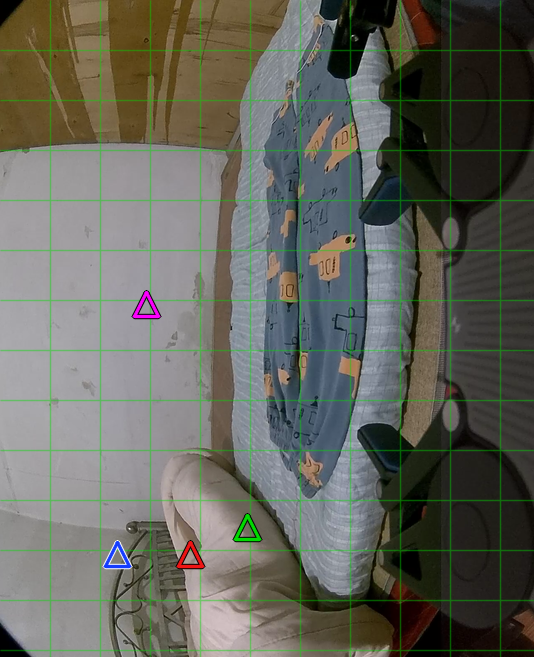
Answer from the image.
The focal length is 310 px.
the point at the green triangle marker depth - 49.4 cm
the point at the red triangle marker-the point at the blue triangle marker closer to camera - the point at the red triangle marker
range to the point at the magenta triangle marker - 157.4 cm
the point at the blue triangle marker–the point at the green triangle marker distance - 149.3 cm
